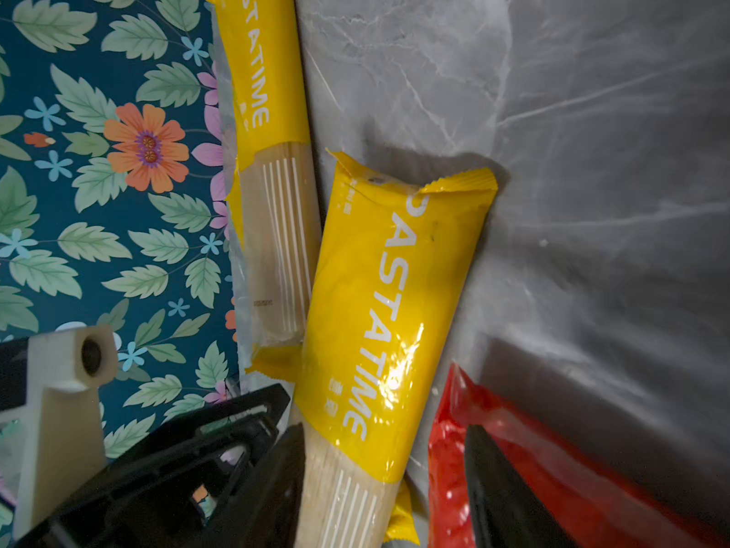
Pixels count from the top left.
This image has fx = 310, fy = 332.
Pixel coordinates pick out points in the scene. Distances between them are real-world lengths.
what is distance between pixel (672, 144) and pixel (136, 473)
Roughly is fine. Tell me briefly.
I get 9 inches.
what is distance between pixel (79, 423) and pixel (113, 439)
Roughly is fine. Tell me briefly.
I get 16 inches.
what is distance between pixel (714, 86) and pixel (187, 387)
Roughly is fine. Tell me briefly.
I get 25 inches.
Which of these two is further from the camera: pixel (79, 423), pixel (672, 144)? Tell me briefly.
Probably pixel (79, 423).
Tell me how far into the scene pixel (187, 387) sits, measured from the camera. Roughly is fine. Tell me briefly.
About 21 inches.
camera to pixel (555, 150) distance pls
Roughly is fine. Tell me briefly.
Maybe 4 inches.
So is pixel (113, 439) further from the camera than 35 inches, would you say? Answer yes or no.
no
